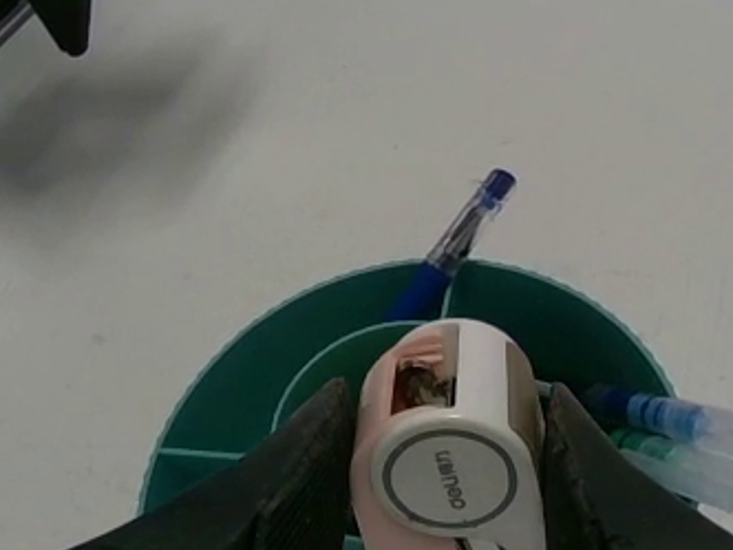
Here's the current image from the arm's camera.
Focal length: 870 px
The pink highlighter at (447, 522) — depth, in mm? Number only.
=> 136
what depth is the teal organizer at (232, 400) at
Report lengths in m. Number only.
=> 0.273
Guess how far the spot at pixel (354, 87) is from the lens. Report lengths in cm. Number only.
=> 50.2
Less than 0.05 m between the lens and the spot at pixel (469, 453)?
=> no
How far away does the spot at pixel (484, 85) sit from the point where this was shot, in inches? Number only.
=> 19.0
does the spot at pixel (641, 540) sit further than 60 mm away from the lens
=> yes
